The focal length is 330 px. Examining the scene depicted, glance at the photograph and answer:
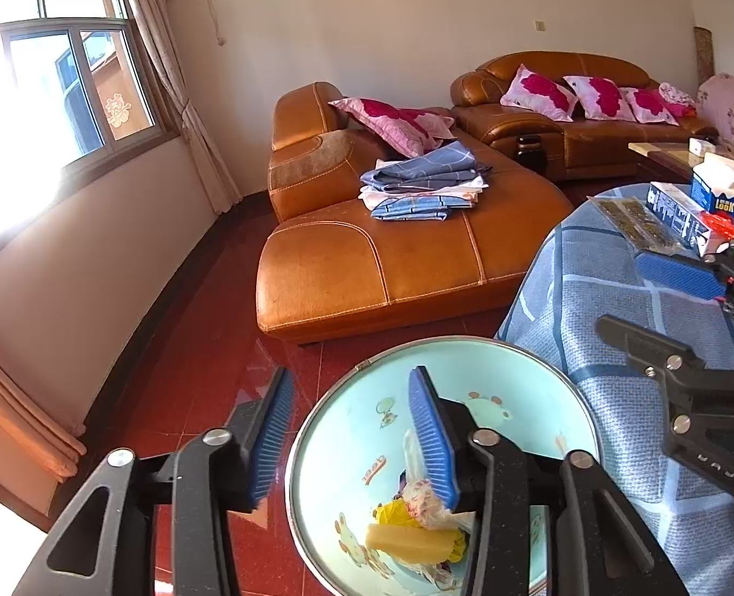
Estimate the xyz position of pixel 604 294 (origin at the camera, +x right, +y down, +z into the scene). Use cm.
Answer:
(21.4, -0.2, 24.5)

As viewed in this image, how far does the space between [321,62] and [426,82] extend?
81.2 cm

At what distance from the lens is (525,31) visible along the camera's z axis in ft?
5.941

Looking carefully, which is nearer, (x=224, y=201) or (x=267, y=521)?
(x=267, y=521)

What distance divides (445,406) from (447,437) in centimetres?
1.4

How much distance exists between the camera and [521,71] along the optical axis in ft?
5.711

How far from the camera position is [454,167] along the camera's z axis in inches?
38.68

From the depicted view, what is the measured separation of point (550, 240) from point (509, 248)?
1.565 feet

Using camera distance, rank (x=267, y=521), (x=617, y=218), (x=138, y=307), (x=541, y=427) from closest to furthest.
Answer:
(x=541, y=427), (x=617, y=218), (x=267, y=521), (x=138, y=307)

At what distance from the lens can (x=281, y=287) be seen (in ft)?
2.946

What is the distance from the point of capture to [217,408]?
104.7 cm

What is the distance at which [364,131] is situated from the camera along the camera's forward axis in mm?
1325

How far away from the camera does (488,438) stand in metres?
0.074

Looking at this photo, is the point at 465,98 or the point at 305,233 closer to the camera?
the point at 305,233

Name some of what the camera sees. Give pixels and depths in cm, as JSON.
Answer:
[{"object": "bin", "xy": [328, 406], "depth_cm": 25.3}]

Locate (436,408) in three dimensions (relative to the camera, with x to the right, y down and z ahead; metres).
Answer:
(0.020, 0.032, 0.091)

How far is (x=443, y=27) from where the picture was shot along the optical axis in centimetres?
186.9

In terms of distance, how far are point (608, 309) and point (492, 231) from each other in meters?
0.636
